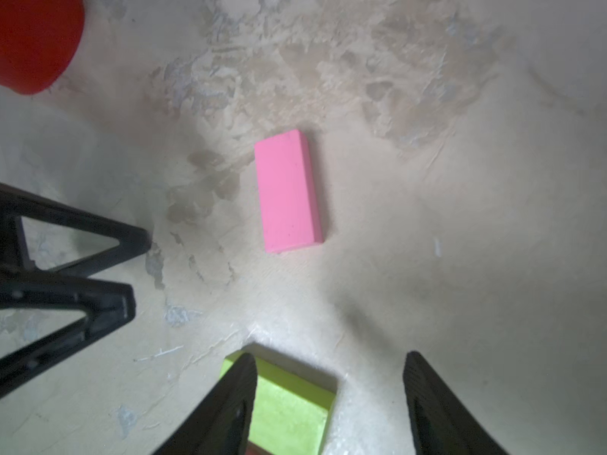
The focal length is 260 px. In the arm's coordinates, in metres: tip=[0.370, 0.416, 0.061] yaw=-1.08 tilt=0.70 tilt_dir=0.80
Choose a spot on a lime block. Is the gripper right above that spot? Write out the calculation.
Lime block: pixel (289, 409)
Where the gripper would land: (351, 345)
Offset right in the image ≈ -0.028 m
Offset up in the image ≈ -0.027 m
Image right, in the arm's axes = (cos(yaw), sin(yaw)) = (cos(-1.08), sin(-1.08)) = (0.471, -0.882)
Image up, in the arm's axes = (-sin(yaw), cos(yaw)) = (0.882, 0.471)
Move = offset right × image right + offset up × image up = -0.028 × (0.471, -0.882) + (-0.027) × (0.882, 0.471) = (-0.037, 0.012) m
Goal = tip + move = (0.370, 0.416) + (-0.037, 0.012) = (0.333, 0.428) m
Distance to move = √((-0.037)² + 0.012²) = 0.039 m
Lined up (within 0.02 m)? 0.039 ≥ 0.02, so no
